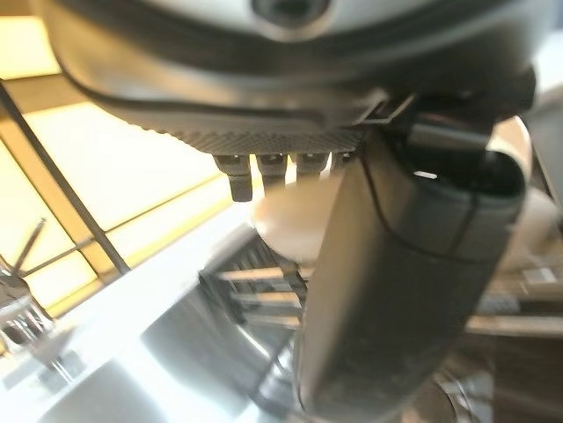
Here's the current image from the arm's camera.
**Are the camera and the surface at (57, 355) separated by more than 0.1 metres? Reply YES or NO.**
YES.

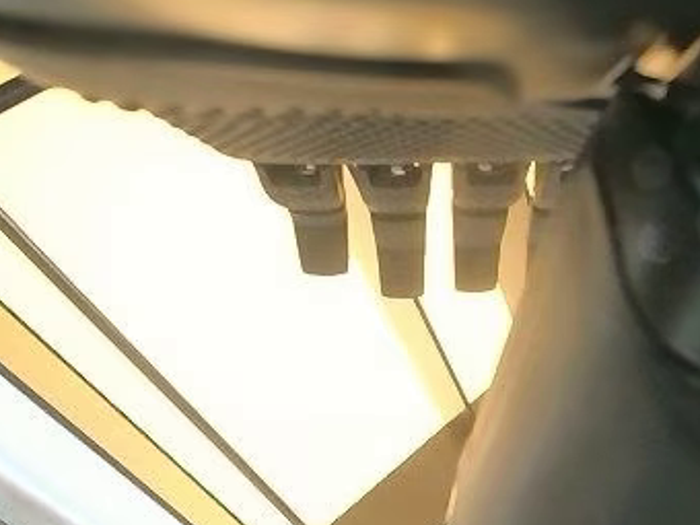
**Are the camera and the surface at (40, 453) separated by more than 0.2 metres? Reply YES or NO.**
YES.

